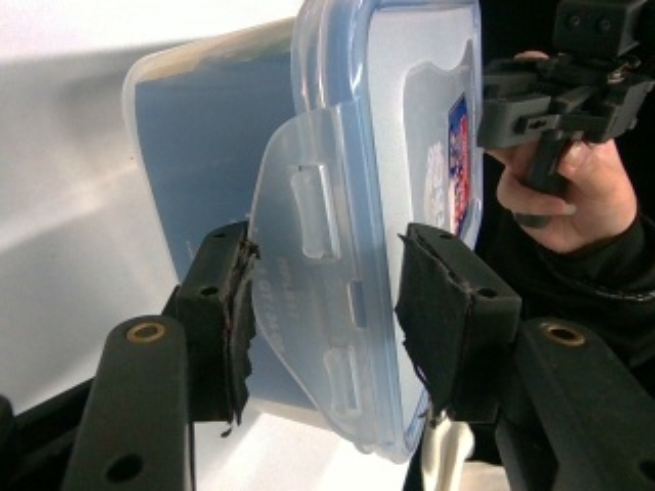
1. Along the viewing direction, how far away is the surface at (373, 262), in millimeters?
103 millimeters
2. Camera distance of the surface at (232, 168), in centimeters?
12.2 centimeters
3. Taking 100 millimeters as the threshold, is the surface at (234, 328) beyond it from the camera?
No
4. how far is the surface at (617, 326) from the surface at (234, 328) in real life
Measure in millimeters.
389 millimeters
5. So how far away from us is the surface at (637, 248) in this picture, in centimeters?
35.0 centimeters
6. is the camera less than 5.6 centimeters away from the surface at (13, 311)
No
